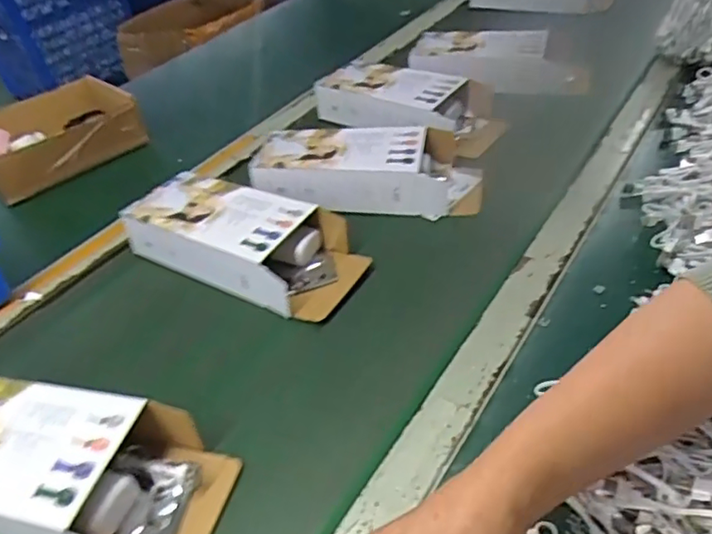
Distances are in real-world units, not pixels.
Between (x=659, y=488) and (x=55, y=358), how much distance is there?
540mm

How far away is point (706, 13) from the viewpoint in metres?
0.75

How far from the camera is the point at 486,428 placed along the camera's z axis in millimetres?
423

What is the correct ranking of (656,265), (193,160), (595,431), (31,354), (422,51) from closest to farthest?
(595,431), (656,265), (31,354), (422,51), (193,160)

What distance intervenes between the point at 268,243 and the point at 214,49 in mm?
1263

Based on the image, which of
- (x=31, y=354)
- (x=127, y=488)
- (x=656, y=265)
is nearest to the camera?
(x=127, y=488)

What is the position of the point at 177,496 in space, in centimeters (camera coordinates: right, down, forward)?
(-12.6, 16.3, 41.2)

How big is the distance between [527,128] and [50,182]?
678 mm

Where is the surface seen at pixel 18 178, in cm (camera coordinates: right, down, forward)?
(-43.5, -11.3, 76.9)

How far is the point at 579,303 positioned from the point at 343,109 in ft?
1.43

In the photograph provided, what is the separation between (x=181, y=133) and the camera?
1.86 metres

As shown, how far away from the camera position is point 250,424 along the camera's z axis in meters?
0.59

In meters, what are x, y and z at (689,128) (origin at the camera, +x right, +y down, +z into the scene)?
(0.383, -0.159, 0.664)

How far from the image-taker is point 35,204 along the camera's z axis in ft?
2.57

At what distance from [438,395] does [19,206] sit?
633 mm

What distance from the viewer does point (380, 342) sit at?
56.8 cm

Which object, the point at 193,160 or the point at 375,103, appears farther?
the point at 193,160

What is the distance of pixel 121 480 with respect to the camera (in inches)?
16.00

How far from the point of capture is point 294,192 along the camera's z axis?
0.66 metres

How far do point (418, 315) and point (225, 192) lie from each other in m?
0.25

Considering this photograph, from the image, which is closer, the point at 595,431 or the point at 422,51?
the point at 595,431

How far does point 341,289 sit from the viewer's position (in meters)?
0.56

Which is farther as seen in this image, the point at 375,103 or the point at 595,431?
the point at 375,103
